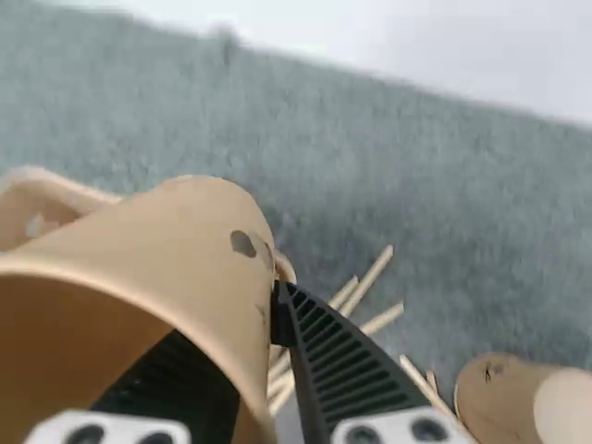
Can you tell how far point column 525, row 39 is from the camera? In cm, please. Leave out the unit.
35.7
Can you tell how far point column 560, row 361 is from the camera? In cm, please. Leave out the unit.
32.8
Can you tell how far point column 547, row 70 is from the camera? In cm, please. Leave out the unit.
37.7
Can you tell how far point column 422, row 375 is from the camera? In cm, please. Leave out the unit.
32.1
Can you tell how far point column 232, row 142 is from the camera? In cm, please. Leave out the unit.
38.7
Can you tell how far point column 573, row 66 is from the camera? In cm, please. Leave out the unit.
36.6
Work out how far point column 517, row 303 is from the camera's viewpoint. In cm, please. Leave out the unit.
34.2
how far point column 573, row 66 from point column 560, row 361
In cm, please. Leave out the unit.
25.2
